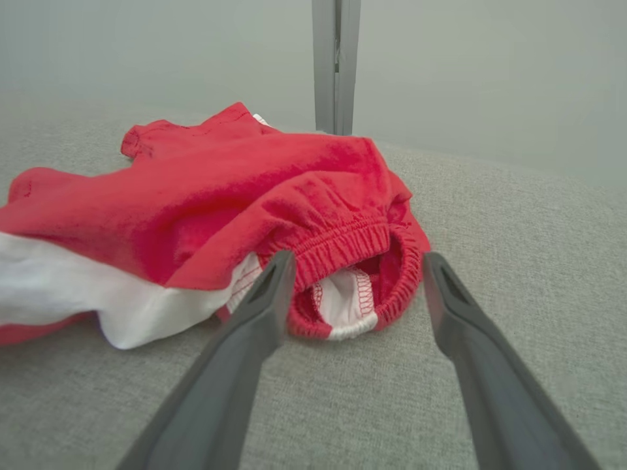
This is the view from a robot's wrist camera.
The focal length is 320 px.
The depth of the surface at (540, 48) is 17 in.
In this image, the depth of the surface at (365, 344) is roughly 6 in.
Relative to the camera, the surface at (79, 249) sits at a depth of 6 in.
From the viewpoint of this photo, the surface at (396, 203) is 7 in away.
